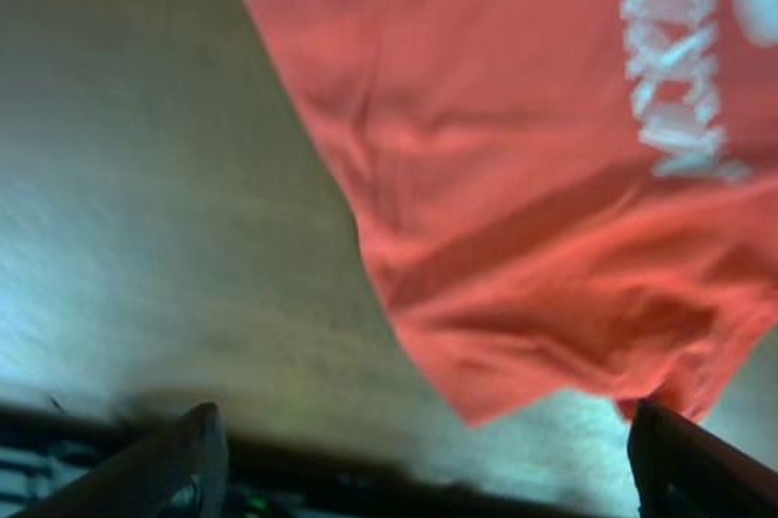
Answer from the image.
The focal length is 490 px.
Along where the gripper points, the separation between its tips and the cloth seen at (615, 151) is 18 centimetres.
The sideways and vertical offset from the gripper's axis to the cloth is 9 centimetres to the right and 1 centimetre up.
